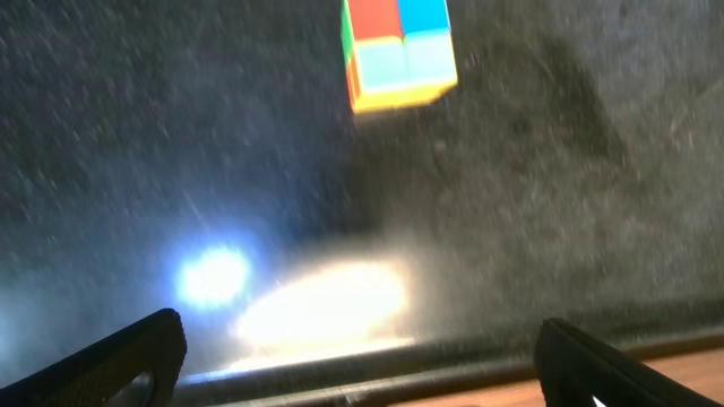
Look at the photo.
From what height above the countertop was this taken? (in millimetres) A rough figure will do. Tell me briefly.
The camera is at 228mm.
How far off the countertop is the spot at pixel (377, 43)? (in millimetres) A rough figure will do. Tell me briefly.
Its height is 49mm.
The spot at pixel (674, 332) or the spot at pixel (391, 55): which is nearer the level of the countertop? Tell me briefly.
The spot at pixel (674, 332) is lower.
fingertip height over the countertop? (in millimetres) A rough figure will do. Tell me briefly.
The tips are 130mm up.
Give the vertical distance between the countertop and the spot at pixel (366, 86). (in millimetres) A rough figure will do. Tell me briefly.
It's 48mm up.
